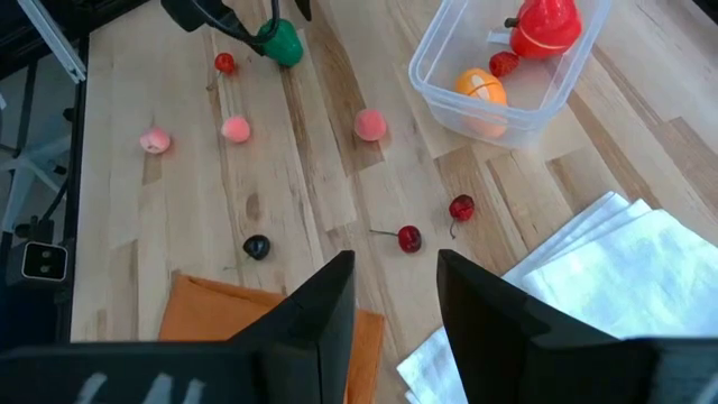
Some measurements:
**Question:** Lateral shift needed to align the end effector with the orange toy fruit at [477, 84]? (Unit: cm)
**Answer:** Right by 9 cm

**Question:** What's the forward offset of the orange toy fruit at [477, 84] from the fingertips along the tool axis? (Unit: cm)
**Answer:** 25 cm

